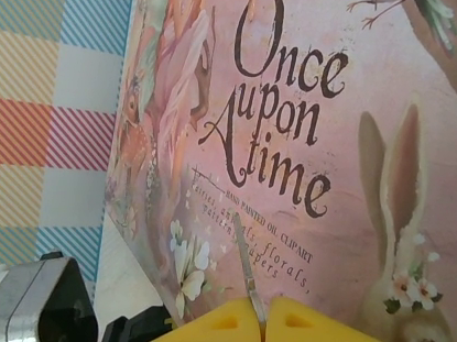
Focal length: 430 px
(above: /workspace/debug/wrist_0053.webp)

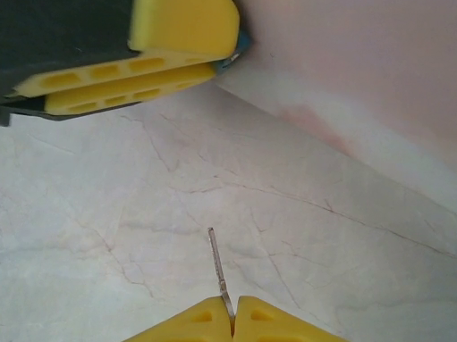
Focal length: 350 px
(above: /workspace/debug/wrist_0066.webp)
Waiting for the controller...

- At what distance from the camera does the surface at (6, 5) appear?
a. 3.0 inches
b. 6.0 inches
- a
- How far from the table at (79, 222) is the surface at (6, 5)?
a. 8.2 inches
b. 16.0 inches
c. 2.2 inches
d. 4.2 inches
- a
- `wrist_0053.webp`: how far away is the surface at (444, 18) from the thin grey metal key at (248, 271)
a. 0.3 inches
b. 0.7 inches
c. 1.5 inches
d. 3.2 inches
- d
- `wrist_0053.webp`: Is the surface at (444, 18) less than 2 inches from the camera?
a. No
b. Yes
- a
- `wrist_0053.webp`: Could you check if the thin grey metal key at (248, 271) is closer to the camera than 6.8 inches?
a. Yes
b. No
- a
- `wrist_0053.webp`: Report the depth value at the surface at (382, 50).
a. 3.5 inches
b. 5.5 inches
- a
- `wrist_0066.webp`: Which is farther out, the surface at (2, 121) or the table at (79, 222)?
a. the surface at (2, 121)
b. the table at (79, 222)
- b
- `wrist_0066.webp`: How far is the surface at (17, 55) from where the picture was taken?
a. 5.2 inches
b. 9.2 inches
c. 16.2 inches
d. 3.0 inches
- d
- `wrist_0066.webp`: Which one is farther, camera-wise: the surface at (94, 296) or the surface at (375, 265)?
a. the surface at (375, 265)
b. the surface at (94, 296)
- b
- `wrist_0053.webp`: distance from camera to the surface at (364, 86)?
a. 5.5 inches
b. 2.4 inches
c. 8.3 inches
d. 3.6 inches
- d
